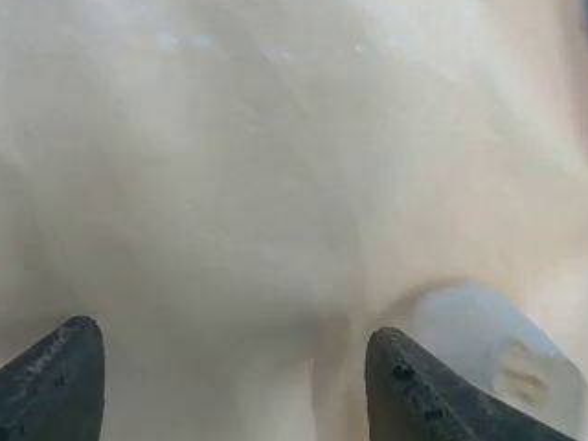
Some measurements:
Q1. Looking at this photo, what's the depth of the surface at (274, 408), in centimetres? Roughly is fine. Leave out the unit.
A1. 16

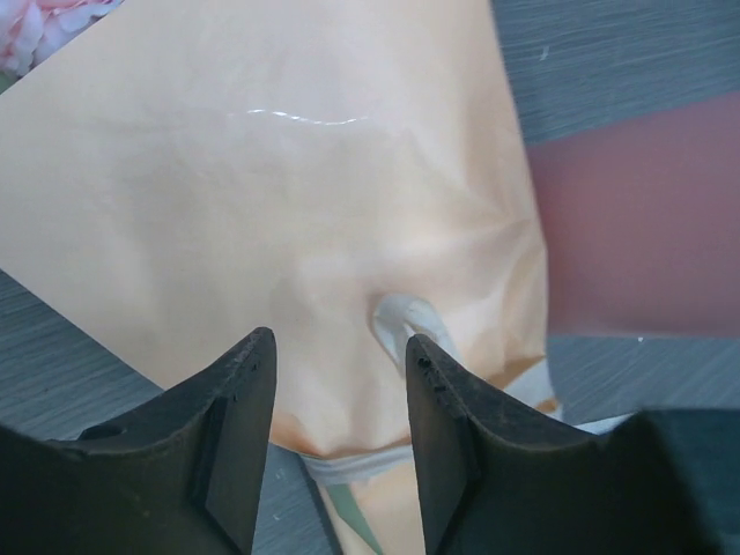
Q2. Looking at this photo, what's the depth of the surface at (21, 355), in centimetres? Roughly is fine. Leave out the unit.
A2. 21

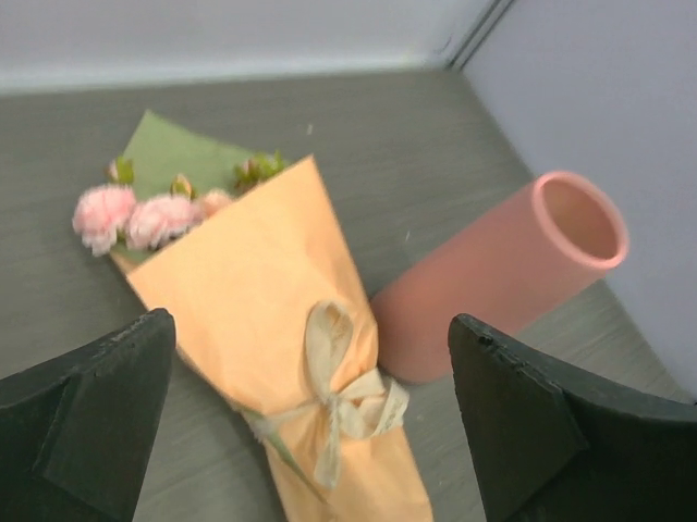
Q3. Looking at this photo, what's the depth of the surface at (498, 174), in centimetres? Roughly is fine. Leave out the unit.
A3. 82

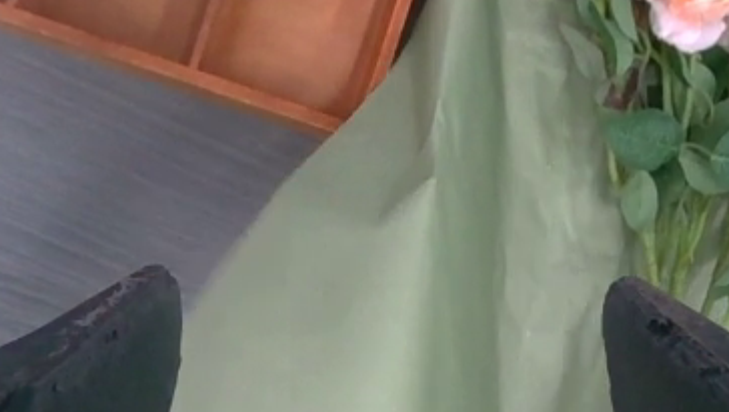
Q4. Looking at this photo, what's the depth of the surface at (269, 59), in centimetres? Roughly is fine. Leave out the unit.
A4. 45

